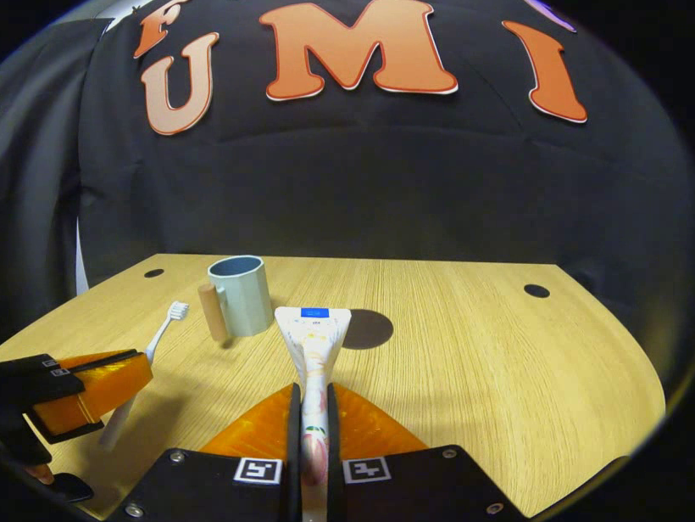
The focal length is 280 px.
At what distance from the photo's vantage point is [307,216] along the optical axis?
1.766 feet

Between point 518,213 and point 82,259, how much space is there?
3.808ft

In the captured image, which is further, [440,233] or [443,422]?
[440,233]

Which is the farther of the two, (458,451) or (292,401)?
(292,401)

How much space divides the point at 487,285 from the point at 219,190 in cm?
58.5

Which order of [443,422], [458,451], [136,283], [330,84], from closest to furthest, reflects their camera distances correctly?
[458,451] → [443,422] → [330,84] → [136,283]

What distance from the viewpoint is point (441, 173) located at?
0.442 meters

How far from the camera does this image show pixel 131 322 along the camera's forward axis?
1.072 feet

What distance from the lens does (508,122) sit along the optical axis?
353 mm

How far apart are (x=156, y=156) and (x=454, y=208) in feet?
2.324

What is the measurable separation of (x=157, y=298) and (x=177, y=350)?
193 mm

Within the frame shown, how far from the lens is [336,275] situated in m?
0.491

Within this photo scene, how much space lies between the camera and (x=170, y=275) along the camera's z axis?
0.508m

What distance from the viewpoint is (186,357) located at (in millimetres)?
270

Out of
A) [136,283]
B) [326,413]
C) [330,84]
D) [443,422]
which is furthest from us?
[136,283]

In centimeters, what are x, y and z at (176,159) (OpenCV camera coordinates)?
(-39.9, -28.4, 51.6)

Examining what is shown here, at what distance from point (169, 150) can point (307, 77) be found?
15.37 inches

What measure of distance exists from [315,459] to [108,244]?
2.862 ft

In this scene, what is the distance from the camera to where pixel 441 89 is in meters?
0.350

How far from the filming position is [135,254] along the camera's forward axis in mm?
635

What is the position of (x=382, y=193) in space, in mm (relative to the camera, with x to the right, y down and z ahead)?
(67, -141, 485)

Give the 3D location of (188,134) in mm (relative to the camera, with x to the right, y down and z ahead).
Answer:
(-348, -336, 478)

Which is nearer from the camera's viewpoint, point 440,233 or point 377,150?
point 377,150
